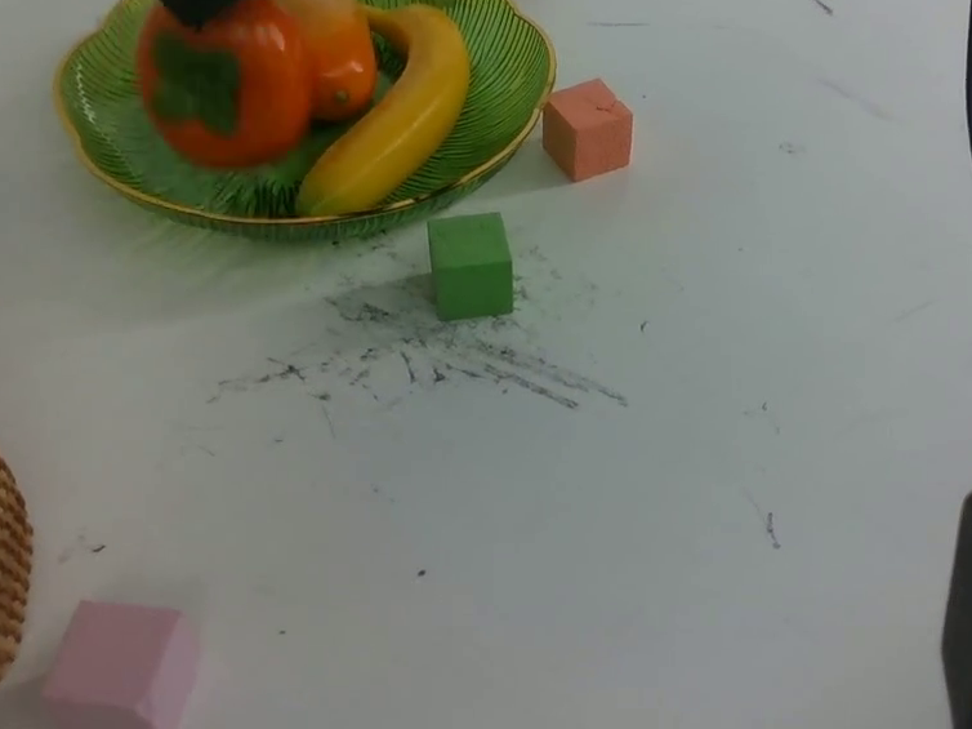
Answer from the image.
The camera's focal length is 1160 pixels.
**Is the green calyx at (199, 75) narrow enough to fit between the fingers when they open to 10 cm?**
yes

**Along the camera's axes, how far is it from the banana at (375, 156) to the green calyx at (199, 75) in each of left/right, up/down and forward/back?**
8.3 cm left, then 3.8 cm up, then 0.1 cm back

